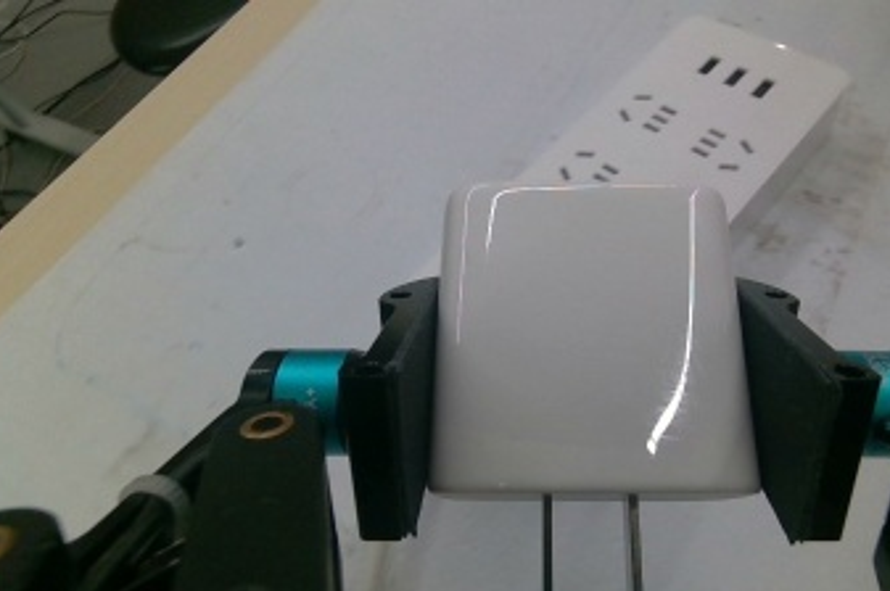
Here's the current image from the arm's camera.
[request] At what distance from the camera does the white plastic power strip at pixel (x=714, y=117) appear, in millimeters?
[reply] 251 mm
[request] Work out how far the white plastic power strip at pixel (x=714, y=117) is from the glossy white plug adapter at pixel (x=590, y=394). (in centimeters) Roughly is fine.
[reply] 20 cm
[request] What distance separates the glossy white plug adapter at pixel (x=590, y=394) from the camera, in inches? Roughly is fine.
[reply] 4 in
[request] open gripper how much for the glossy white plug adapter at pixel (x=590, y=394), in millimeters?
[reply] 48 mm
